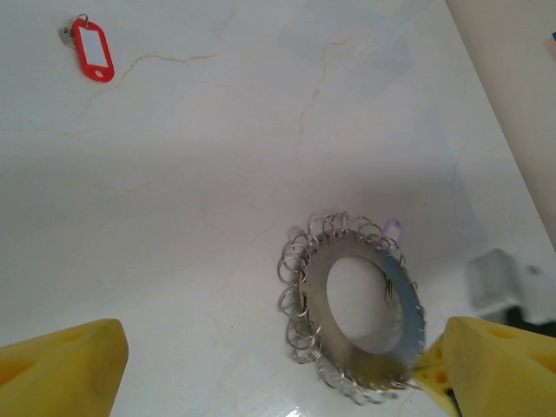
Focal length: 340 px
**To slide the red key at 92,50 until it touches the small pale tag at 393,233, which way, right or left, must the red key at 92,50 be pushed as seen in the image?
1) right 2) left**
1)

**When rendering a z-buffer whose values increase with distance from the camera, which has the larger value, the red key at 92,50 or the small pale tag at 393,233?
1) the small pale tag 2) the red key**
1)

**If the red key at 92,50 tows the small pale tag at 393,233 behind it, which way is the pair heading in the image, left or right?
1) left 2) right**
1)

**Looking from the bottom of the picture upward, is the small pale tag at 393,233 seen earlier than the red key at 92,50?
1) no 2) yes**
2)

